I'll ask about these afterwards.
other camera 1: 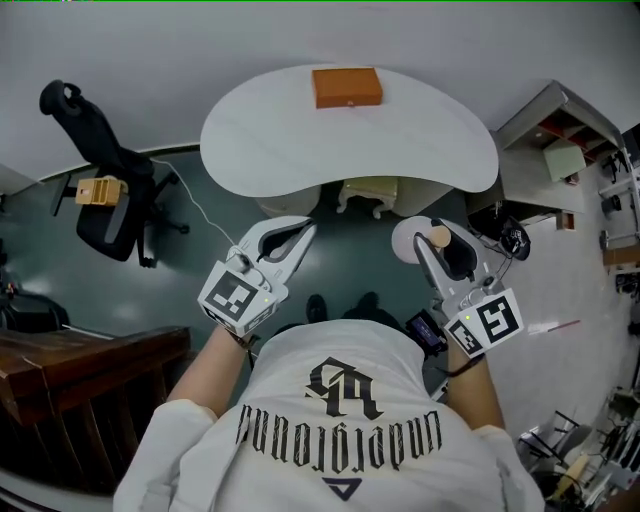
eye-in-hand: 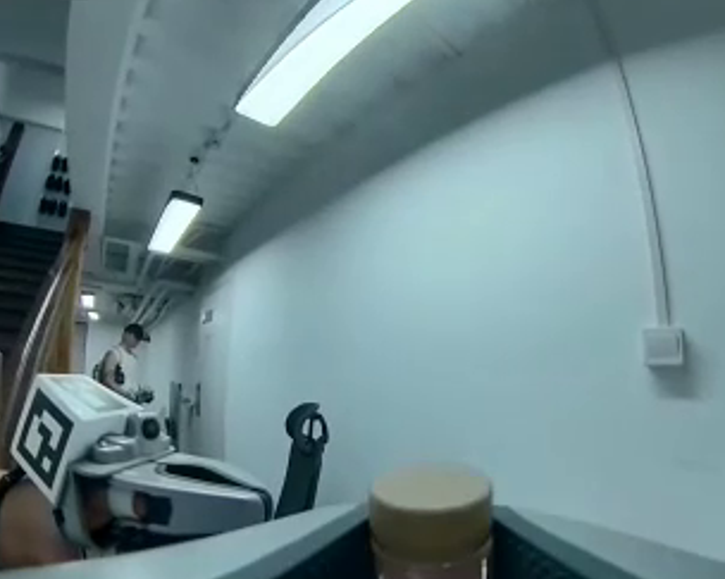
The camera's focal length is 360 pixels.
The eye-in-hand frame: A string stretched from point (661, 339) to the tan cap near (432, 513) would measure 0.8 m.
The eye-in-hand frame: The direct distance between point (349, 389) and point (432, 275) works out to 0.7 m.
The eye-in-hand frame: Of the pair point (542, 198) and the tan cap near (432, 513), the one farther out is point (542, 198).
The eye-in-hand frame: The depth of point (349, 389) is 1.6 m.
